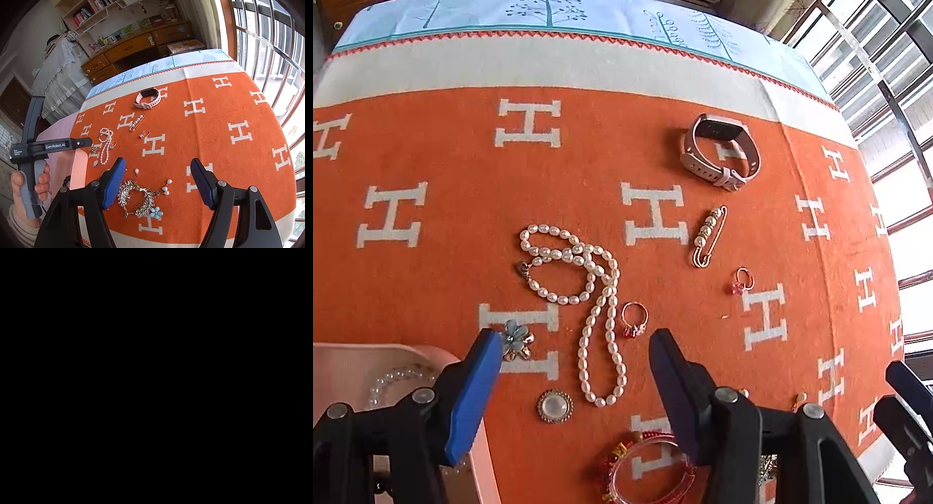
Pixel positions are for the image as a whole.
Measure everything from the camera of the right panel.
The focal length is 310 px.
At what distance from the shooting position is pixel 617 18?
0.273m

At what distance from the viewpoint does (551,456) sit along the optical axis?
0.494ft

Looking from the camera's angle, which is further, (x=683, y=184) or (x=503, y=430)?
(x=683, y=184)

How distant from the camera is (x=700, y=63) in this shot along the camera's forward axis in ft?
0.921

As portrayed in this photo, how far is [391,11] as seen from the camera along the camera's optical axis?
0.200m

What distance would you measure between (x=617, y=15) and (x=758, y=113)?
18.5 centimetres

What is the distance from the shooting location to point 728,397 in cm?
8.1

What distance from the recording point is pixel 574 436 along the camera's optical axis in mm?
158

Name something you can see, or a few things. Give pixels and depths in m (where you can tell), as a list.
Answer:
- red bracelet (648, 474)
- pink tray (329, 362): 0.117 m
- red-stone ring (634, 319)
- blue flower brooch (516, 338): 0.162 m
- round brooch (555, 407): 0.157 m
- pink-stone ring (742, 281)

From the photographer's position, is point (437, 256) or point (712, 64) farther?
point (712, 64)

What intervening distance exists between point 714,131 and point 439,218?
0.709 ft

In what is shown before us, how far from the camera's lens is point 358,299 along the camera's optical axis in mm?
138

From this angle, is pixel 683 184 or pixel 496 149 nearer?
pixel 496 149

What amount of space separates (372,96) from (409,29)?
0.338ft

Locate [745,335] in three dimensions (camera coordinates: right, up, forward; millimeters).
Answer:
(89, -59, 208)

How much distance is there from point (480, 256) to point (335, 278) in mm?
103

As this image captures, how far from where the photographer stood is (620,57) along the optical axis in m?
0.249

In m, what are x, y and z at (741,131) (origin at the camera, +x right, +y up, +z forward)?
(0.103, 0.100, 0.240)
